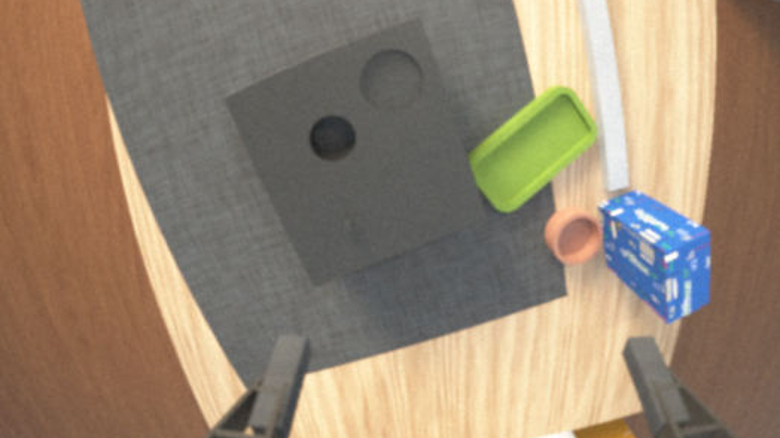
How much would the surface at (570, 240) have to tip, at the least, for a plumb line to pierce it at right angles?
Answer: About 0 degrees
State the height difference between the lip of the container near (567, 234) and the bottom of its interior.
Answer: About 1.7 centimetres
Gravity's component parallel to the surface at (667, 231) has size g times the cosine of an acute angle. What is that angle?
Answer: About 0 degrees
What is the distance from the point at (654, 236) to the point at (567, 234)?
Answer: About 9.8 centimetres
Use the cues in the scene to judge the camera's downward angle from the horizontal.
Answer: About 70 degrees
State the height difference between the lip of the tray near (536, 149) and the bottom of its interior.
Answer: About 0.8 centimetres
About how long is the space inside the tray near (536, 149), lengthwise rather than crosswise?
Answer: About 10.7 centimetres
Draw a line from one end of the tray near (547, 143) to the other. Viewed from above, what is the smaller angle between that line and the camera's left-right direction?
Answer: About 42 degrees
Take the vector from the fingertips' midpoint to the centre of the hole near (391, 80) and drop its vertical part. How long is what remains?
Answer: About 6.8 centimetres
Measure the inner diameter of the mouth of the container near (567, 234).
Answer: About 4.5 centimetres
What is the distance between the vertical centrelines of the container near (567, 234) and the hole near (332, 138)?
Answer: About 24.1 centimetres
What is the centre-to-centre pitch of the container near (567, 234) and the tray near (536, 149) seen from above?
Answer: About 9.7 centimetres
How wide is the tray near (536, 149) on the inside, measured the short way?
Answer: About 5.0 centimetres
